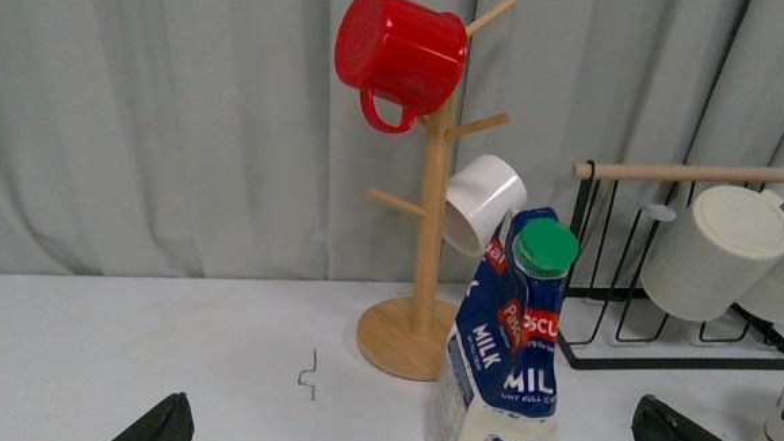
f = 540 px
Looking at this image, is the cup near <400, 50> too wide for a gripper whose fingers open to 1.6 inches? Answer: yep
Going by the photo, to move the cup near <400, 50> to where the small white mug near <725, 242> is, would you go right or left? Answer: right
Should the small white mug near <725, 242> go down or up in the frame in order to reach the cup near <400, 50>? Answer: up
